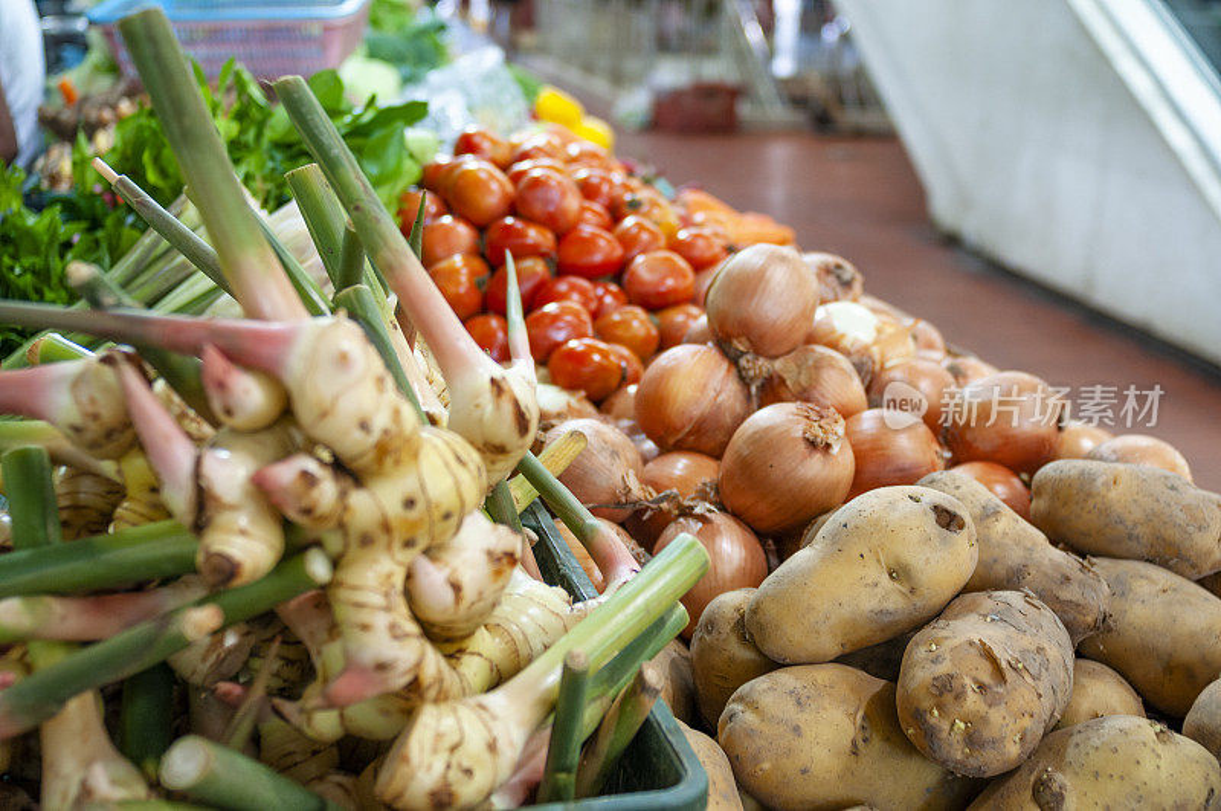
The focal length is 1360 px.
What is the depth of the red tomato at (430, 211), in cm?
107.0
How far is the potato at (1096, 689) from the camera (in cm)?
67.3
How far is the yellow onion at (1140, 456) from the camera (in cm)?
85.8
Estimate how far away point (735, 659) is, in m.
0.69
